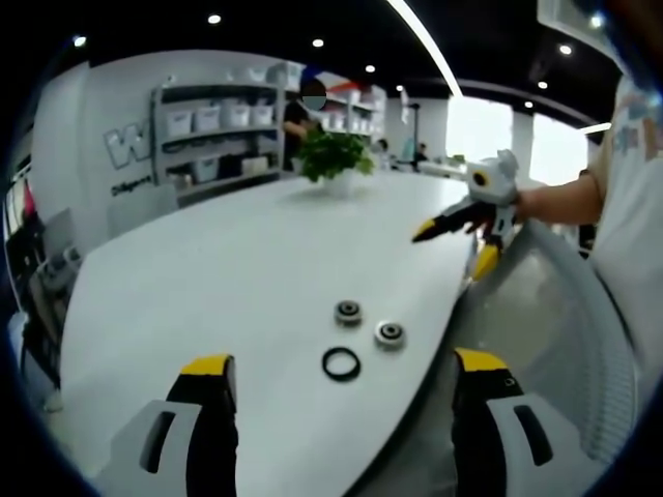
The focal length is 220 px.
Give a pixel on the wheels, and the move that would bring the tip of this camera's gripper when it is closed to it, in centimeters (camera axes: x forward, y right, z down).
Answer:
[348, 312], offset (19.0, 1.0, 2.3)

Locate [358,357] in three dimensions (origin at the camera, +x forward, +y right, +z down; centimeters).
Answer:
(25.7, 2.5, 13.0)

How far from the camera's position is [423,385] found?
0.23 metres

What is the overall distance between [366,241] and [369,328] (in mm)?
285

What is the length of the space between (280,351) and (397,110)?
5525 millimetres

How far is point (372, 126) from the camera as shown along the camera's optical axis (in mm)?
3880

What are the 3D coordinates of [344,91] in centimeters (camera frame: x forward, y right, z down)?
(303.0, 8.7, -280.1)

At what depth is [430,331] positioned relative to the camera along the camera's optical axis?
29.0 centimetres

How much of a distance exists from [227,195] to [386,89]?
512.9cm

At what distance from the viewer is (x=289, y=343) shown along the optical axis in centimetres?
27.6

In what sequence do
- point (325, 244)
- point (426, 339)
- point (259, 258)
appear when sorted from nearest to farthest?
1. point (426, 339)
2. point (259, 258)
3. point (325, 244)

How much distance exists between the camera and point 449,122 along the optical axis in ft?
13.00

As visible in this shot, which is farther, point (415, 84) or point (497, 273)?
point (415, 84)

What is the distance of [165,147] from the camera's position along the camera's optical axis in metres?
1.62

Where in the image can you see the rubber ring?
(342, 364)

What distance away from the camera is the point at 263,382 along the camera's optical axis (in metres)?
0.22

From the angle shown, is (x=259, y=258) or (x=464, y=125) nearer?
(x=259, y=258)

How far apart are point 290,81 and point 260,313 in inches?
116.49

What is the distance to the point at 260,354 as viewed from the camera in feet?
0.84
